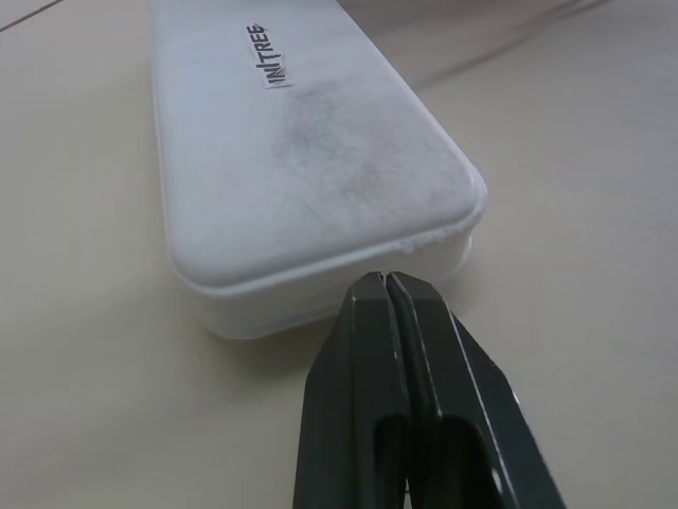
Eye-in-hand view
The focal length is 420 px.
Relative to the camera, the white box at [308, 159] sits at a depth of 11cm.
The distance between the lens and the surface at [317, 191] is 10cm.
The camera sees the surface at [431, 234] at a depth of 10cm.
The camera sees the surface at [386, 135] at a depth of 11cm.
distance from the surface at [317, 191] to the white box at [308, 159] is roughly 1cm
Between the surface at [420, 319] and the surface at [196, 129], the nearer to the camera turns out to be the surface at [420, 319].
